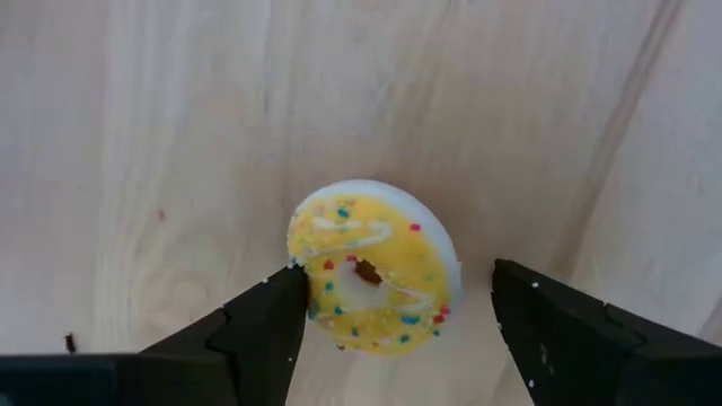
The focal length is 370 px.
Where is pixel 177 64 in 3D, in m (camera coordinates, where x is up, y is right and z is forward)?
(0.041, -0.054, 0.105)

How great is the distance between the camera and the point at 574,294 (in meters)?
0.080

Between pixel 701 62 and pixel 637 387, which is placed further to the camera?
pixel 701 62

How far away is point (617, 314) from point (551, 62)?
0.065m

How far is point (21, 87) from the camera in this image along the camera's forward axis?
11.1cm

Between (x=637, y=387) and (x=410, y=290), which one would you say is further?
(x=410, y=290)

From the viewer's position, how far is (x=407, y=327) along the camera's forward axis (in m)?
0.095

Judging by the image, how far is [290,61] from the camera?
0.102m

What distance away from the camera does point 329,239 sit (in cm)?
9.1

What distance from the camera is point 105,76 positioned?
0.355 ft

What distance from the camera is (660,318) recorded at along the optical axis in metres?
0.111

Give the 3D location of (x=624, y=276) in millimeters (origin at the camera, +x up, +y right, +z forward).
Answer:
(-21, 78, 109)

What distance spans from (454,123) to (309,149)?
4.2cm

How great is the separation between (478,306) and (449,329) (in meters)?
0.012

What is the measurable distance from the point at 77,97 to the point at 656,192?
0.567 ft

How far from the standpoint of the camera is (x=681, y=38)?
92 millimetres

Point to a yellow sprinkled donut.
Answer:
(372, 267)

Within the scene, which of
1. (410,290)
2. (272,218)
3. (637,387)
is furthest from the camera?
(272,218)
